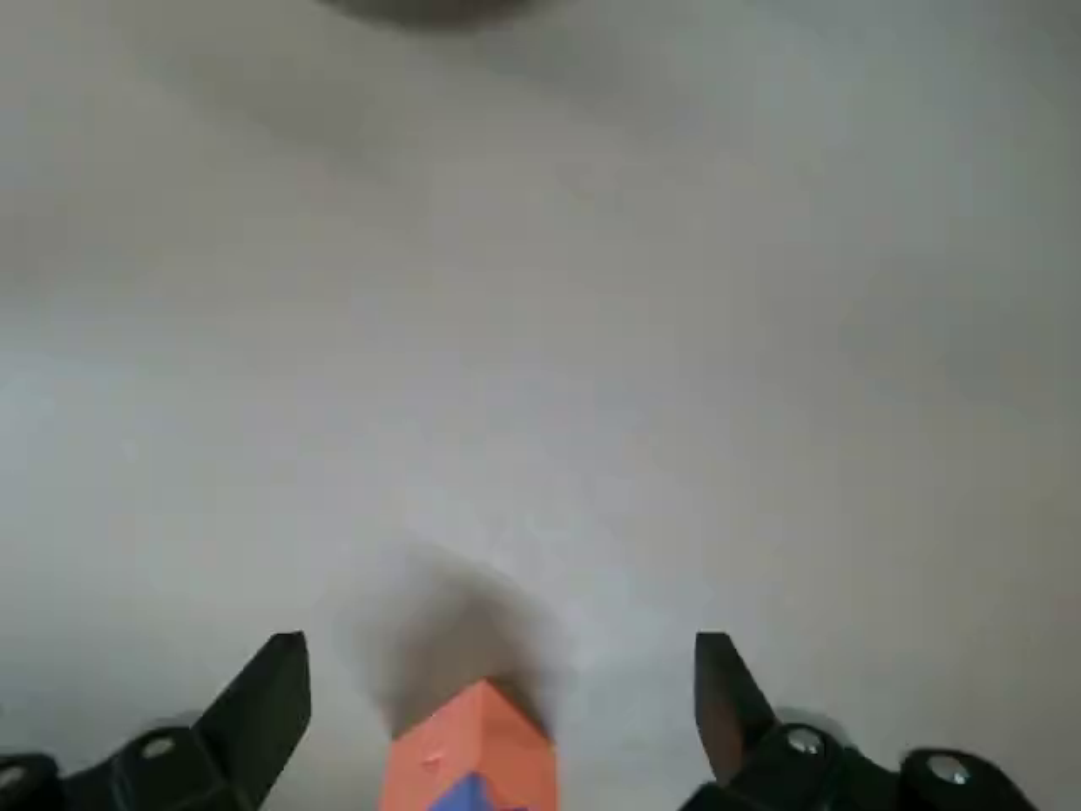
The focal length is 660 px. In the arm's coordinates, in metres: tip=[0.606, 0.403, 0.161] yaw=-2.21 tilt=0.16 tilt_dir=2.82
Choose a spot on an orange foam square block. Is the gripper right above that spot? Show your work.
Orange foam square block: pixel (478, 734)
Spot straight below the gripper: (508, 439)
Error right in the picture ≈ -0.017 m
Error up in the picture ≈ -0.128 m
Picture right, in the arm's axes = (cos(yaw), sin(yaw)) = (cos(-2.21), sin(-2.21)) = (-0.597, -0.803)
Picture up, in the arm's axes = (-sin(yaw), cos(yaw)) = (0.803, -0.597)
Move = error right × picture right + error up × picture up = -0.017 × (-0.597, -0.803) + (-0.128) × (0.803, -0.597) = (-0.093, 0.090) m
Target = tip + move = (0.606, 0.403) + (-0.093, 0.090) = (0.513, 0.493) m
Length of the move = √((-0.093)² + 0.090²) = 0.129 m
Lined up (within 0.02 m)? 0.129 ≥ 0.02, so no
